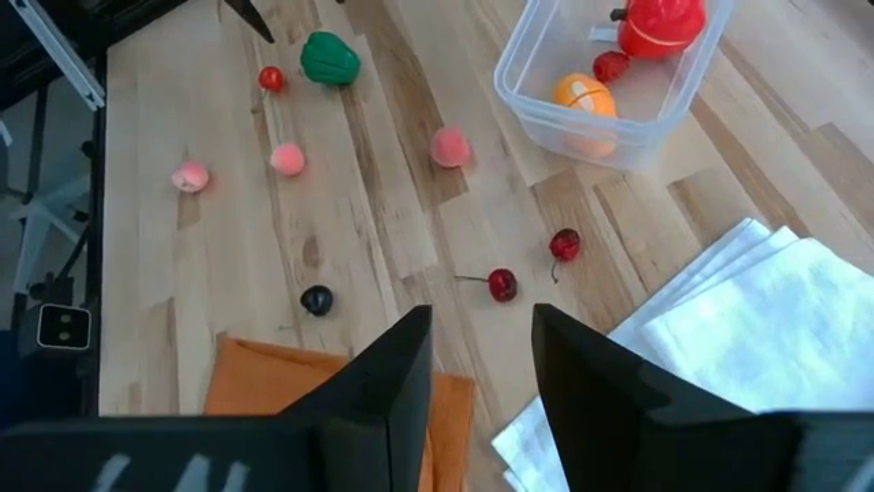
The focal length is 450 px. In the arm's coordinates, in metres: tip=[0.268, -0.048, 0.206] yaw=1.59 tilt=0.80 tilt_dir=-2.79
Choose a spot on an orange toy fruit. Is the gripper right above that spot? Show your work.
Orange toy fruit: pixel (581, 93)
Where the gripper would land: (563, 390)
Gap right in the picture ~ 0.036 m
Gap up in the picture ~ 0.203 m
Picture right, in the arm's axes = (cos(yaw), sin(yaw)) = (cos(1.59), sin(1.59)) = (-0.019, 1.000)
Picture up, in the arm's axes = (-sin(yaw), cos(yaw)) = (-1.000, -0.019)
Move = gap right * picture right + gap up * picture up = 0.036 * (-0.019, 1.000) + 0.203 * (-1.000, -0.019) = (-0.204, 0.032) m
Target = tip + move = (0.268, -0.048) + (-0.204, 0.032) = (0.064, -0.016) m
Length of the move = sqrt((-0.204)**2 + 0.032**2) = 0.206 m
Lined up (within 0.02 m)? 0.206 >= 0.02, so no
